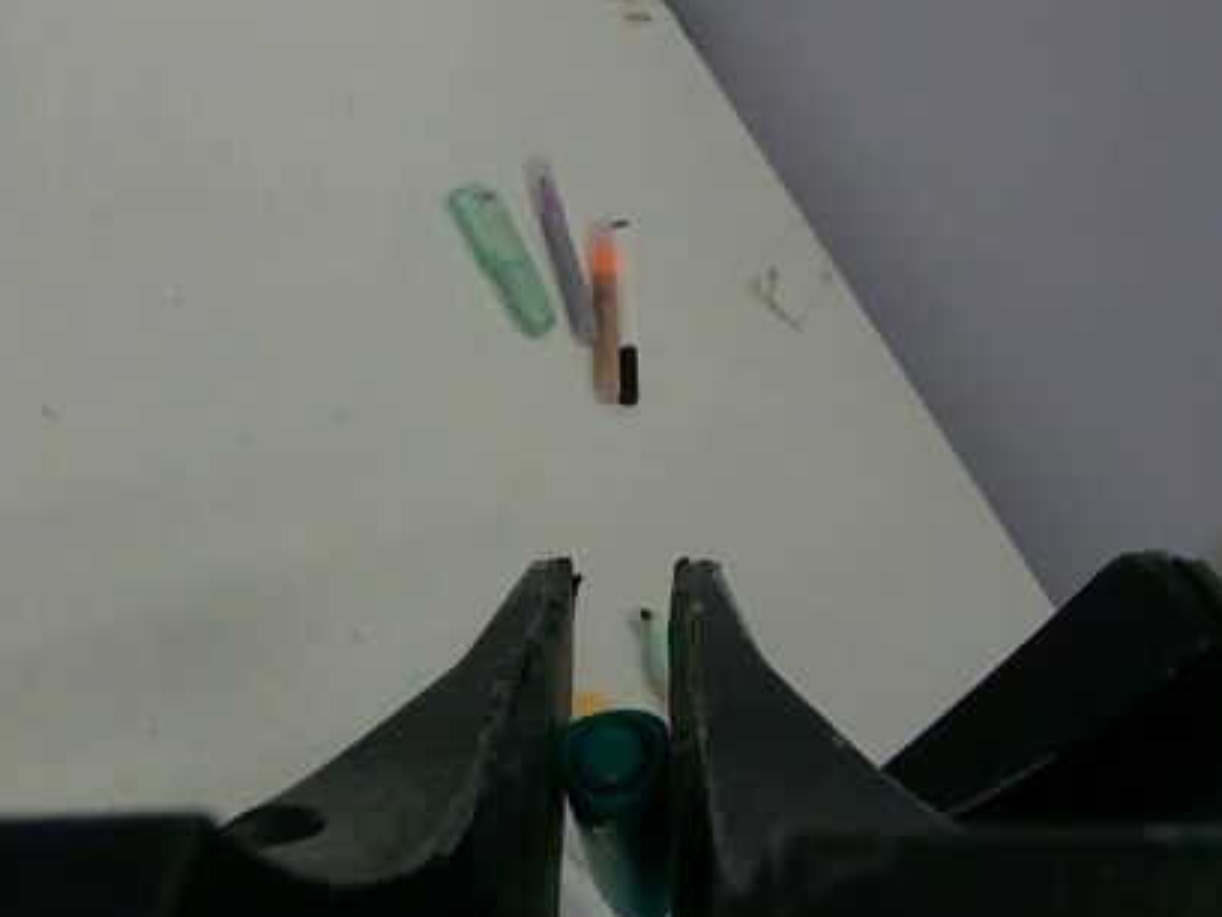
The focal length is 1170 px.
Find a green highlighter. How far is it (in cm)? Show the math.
Position in the image: (480, 214)
Endpoints: (467, 186), (540, 334)
Size in pixels = sqrt((540 - 467)^2 + (334 - 186)^2) = 165 px
True size: about 8.6 cm
Depth = focal length * true size / size in pixels = 1170 * 8.6 / 165 = 61.0 cm
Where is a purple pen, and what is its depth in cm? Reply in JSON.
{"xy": [546, 199], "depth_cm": 63.0}
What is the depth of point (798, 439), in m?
0.67
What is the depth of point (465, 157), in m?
0.61
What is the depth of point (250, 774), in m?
0.37
